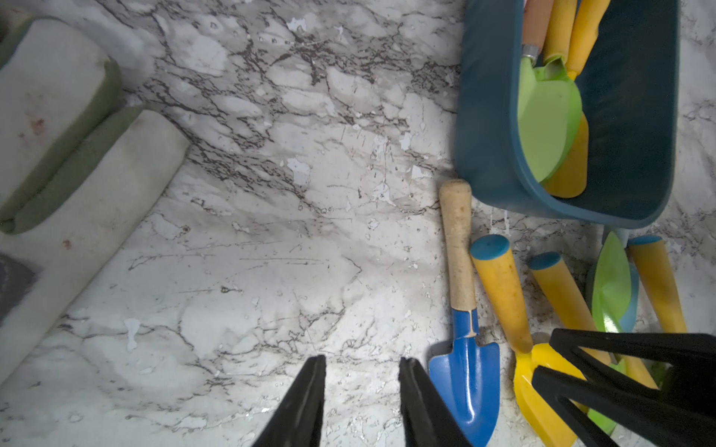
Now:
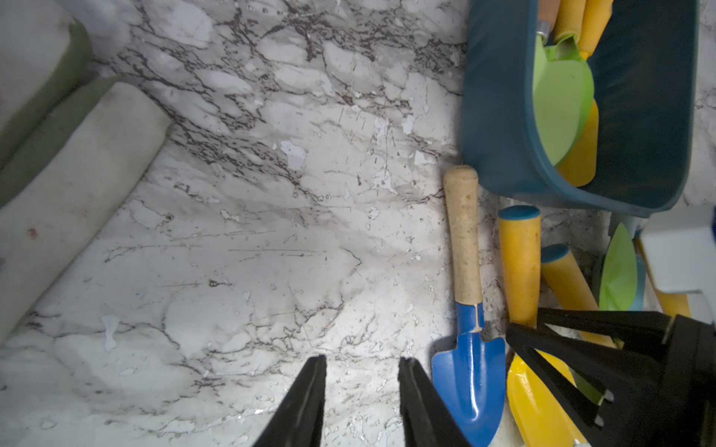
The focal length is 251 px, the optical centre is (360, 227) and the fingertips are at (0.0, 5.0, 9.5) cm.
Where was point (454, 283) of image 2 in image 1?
[449, 290]
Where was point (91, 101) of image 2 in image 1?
[122, 127]
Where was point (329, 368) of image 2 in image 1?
[331, 370]
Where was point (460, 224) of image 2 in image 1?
[455, 234]
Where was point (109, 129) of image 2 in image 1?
[136, 151]
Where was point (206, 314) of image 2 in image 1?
[218, 318]
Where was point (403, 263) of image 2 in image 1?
[401, 270]
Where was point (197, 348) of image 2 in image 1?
[210, 350]
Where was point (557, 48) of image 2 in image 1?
[546, 69]
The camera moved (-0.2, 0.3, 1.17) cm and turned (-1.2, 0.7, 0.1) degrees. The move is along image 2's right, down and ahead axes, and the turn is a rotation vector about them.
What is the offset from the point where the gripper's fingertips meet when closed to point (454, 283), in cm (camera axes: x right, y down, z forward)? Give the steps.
Same point in image 1: (449, 290)
Lens distortion: small
Corrected for the turn = (449, 290) rotated by (1.2, -0.7, -0.1) degrees = (445, 284)
Parallax in x = 445 - 454 = -9 px, too small to triangulate
Depth by eye ≈ 18.3 cm
Right of the camera ≈ 6.8 cm
Down from the camera ≈ 3.8 cm
Offset = (right, down, depth) - fingertips = (6.8, 3.8, 18.3) - (0.0, 5.0, 9.5) = (6.8, -1.2, 8.8) cm
Would closing now pinch that exact spot? no
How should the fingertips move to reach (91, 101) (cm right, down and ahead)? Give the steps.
Same point in image 1: (122, 127)
Lens distortion: small
Corrected for the turn = (122, 127) rotated by (1.2, -0.7, -0.1) degrees = (114, 120)
Parallax in x = 114 - 91 = 23 px
Pixels from centre = 114 - 360 = -246 px
Depth = (focal length * move right - pixels from centre * move ahead) / parallax = (251 * (-0.2) - (-246) * 1.17) / 23 = (-50.2 - (-287.82)) / 23 = 237.62 / 23 = 10.3 cm
Right of the camera ≈ -11.1 cm
Down from the camera ≈ -4.9 cm
Offset = (right, down, depth) - fingertips = (-11.1, -4.9, 10.3) - (0.0, 5.0, 9.5) = (-11.1, -9.9, 0.8) cm
Would closing now pinch that exact spot? no
